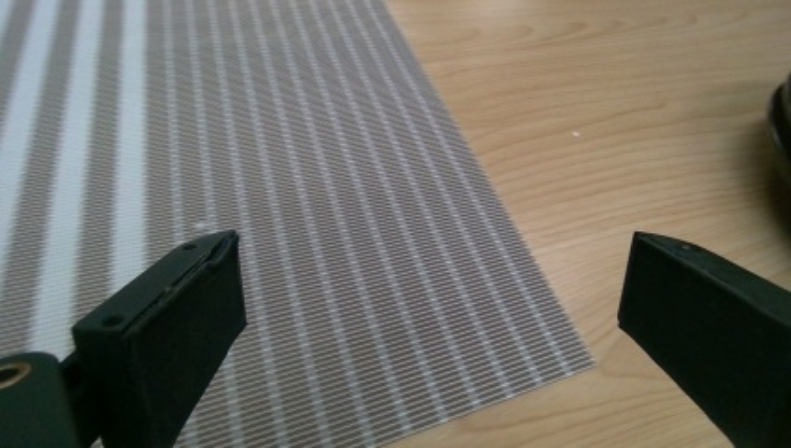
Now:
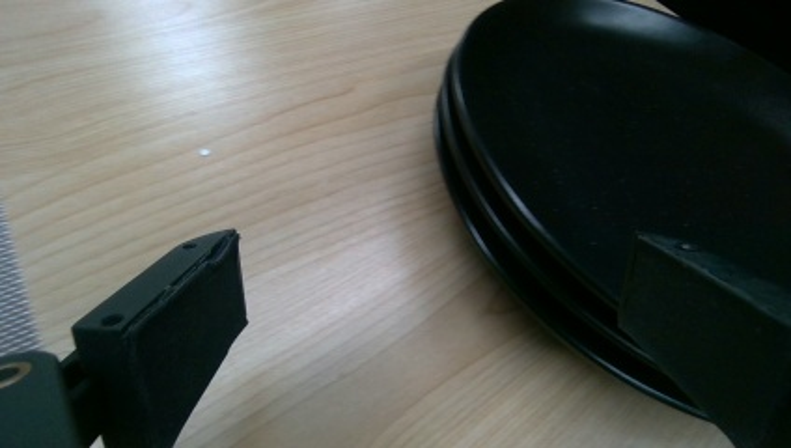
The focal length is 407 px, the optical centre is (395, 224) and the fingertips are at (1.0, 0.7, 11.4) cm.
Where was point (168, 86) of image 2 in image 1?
[537, 85]
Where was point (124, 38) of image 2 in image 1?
[498, 48]
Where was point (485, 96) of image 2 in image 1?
out of view
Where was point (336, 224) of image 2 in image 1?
[680, 200]
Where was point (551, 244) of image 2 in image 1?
out of view
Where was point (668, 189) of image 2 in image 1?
out of view
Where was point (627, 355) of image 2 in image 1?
out of view
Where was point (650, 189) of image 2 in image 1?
out of view
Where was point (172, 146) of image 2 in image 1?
[553, 126]
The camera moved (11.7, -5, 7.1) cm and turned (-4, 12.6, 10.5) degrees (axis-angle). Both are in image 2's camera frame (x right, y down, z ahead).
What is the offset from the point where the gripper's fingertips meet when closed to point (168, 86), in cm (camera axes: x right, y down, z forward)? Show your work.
In image 1: (537, 85)
Lens distortion: small
Without the rotation = (537, 85) rotated by (4, -12.6, -10.5) degrees = (416, 44)
Disparity in x = 416 - 168 = 248 px
Pixels from centre = 416 - 395 = 21 px
Depth = (focal length * move right - pixels from centre * move ahead) / disparity = (407 * 11.7 - 21 * 7.1) / 248 = (4761.9 - 149.1) / 248 = 4612.8 / 248 = 18.6 cm
Right of the camera: about -10.5 cm
Down from the camera: about -6.4 cm
Offset = (right, down, depth) - fingertips = (-10.5, -6.4, 18.6) - (1.0, 0.7, 11.4) = (-11.5, -7.1, 7.2) cm
Between the fingers? no
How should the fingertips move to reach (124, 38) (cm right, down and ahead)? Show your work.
In image 1: (498, 48)
Lens distortion: small
Without the rotation = (498, 48) rotated by (4, -12.6, -10.5) degrees = (372, 10)
Disparity in x = 372 - 124 = 248 px
Pixels from centre = 372 - 395 = -23 px
Depth = (focal length * move right - pixels from centre * move ahead) / disparity = (407 * 11.7 - (-23) * 7.1) / 248 = (4761.9 - (-163.3)) / 248 = 4925.2 / 248 = 19.9 cm
Right of the camera: about -13.5 cm
Down from the camera: about -9.2 cm
Offset = (right, down, depth) - fingertips = (-13.5, -9.2, 19.9) - (1.0, 0.7, 11.4) = (-14.5, -9.9, 8.5) cm
Between the fingers? no
